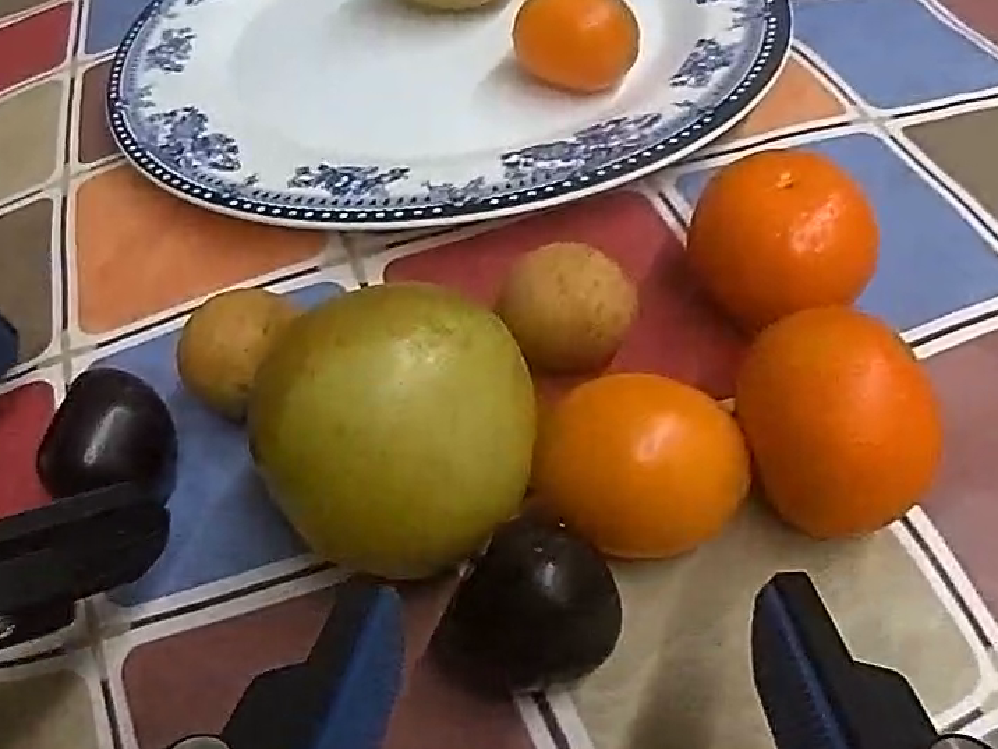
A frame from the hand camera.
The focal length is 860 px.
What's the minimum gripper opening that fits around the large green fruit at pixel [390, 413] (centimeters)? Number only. 4.5
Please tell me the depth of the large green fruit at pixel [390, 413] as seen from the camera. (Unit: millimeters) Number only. 124
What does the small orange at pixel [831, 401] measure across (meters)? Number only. 0.032
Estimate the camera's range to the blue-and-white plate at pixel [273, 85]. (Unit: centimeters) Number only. 24.3
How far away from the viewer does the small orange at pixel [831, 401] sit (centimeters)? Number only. 13.5
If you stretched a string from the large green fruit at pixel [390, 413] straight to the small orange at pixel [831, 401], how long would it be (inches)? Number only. 2.7
